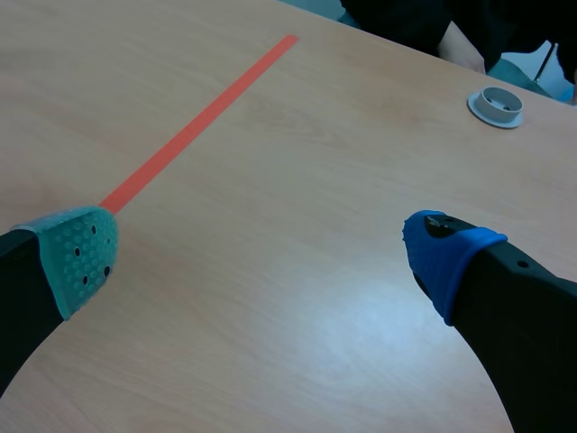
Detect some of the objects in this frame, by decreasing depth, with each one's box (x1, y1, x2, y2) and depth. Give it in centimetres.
1. grey plastic cable grommet: [467, 87, 523, 129]; 48.1 cm
2. red tape strip: [100, 34, 298, 214]; 34.4 cm

